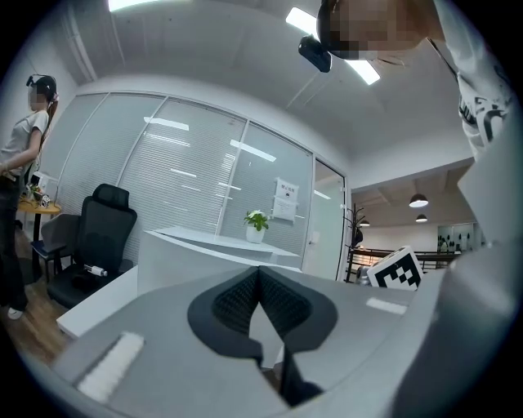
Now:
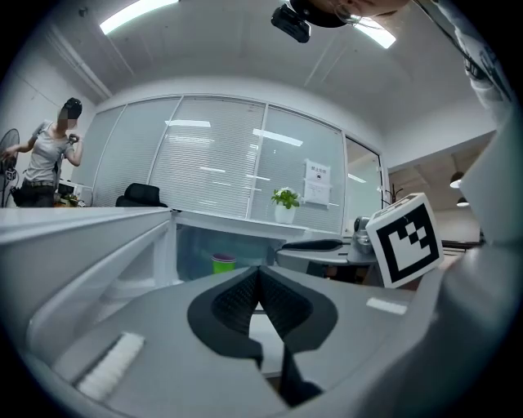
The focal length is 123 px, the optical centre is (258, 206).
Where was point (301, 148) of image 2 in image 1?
[274, 163]
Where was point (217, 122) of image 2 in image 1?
[197, 128]
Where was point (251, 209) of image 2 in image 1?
[223, 218]
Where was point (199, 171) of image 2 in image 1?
[173, 174]
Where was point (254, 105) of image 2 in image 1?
[235, 119]
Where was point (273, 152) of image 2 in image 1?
[248, 164]
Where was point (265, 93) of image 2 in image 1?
[249, 107]
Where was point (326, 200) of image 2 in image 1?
[292, 216]
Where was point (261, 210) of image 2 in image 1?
[233, 219]
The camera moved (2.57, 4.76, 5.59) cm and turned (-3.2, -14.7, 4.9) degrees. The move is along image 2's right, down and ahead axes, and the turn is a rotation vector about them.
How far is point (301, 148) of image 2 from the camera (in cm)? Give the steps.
In image 1: (274, 163)
Lens distortion: small
With the camera's turn undone = (274, 163) rotated by (3.2, 14.7, -4.9) degrees = (304, 149)
Disparity in x = 304 - 301 = 3 px, too small to triangulate
Estimated depth ≈ 127.2 cm
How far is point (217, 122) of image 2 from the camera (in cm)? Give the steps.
In image 1: (197, 128)
Lens distortion: too large to triangulate
Estimated depth ≈ 115.9 cm
